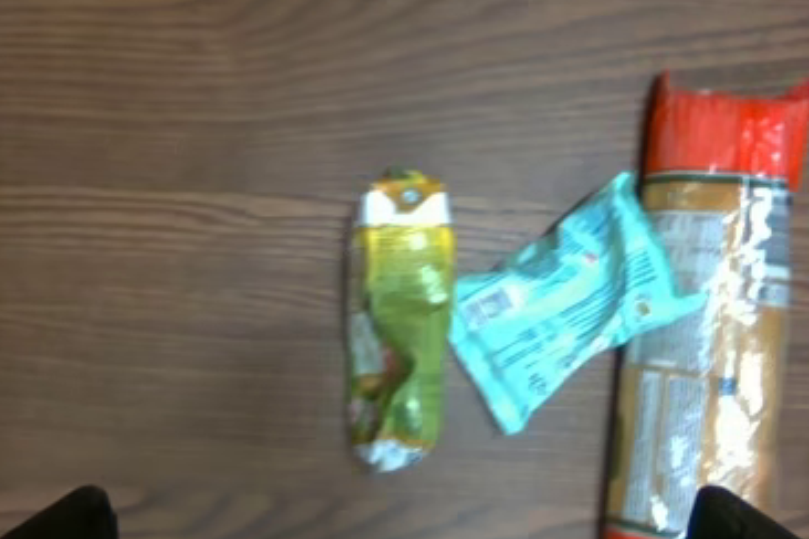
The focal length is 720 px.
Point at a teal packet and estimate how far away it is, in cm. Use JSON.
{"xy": [580, 292], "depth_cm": 36.8}
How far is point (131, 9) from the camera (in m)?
0.407
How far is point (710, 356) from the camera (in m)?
0.355
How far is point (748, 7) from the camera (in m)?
0.416
